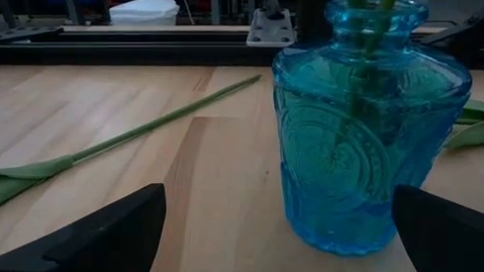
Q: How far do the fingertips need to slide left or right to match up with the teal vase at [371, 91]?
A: 1.0 in right
